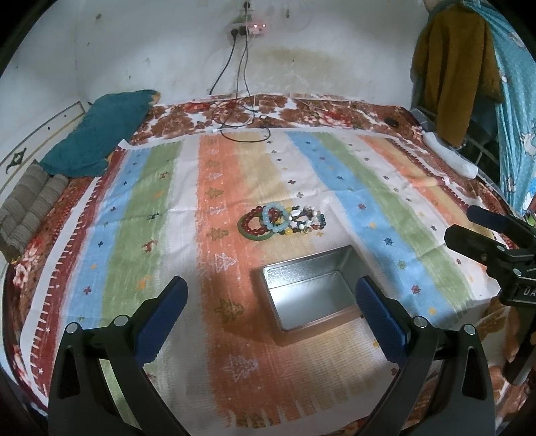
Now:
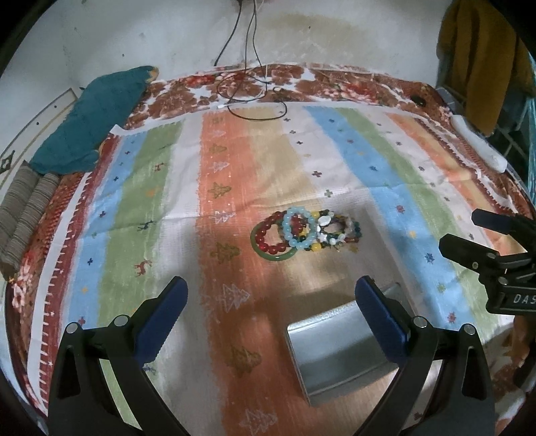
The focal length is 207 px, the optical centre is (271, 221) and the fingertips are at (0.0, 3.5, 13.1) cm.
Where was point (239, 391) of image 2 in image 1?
[224, 335]
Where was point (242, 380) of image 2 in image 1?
[227, 325]
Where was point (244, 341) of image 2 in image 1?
[230, 295]
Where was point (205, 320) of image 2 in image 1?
[200, 278]
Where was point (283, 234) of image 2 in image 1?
[262, 221]
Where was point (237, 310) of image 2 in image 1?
[225, 271]
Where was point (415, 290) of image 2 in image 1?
[375, 265]
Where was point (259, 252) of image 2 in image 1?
[244, 233]
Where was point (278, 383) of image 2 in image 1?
[258, 332]
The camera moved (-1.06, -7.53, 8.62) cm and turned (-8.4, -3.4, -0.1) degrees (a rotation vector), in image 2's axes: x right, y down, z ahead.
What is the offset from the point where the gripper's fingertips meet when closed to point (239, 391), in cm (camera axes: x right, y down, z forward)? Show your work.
In image 1: (224, 335)
Lens distortion: too large to triangulate
Depth by eye ~ 17.0 cm
Right of the camera ~ -3.6 cm
Down from the camera ~ 18.9 cm
From the fingertips = (right, down, depth) - fingertips = (-3.6, 18.9, 17.0) - (0.0, 3.5, 13.1) = (-3.6, 15.4, 3.9) cm
Is that point where the fingertips would close? no
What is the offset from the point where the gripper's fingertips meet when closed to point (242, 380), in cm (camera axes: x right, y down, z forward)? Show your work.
In image 1: (227, 325)
Lens distortion: too large to triangulate
Depth by eye ~ 17.9 cm
Right of the camera ~ -3.2 cm
Down from the camera ~ 17.7 cm
From the fingertips = (right, down, depth) - fingertips = (-3.2, 17.7, 17.9) - (0.0, 3.5, 13.1) = (-3.2, 14.2, 4.8) cm
Is that point where the fingertips would close? no
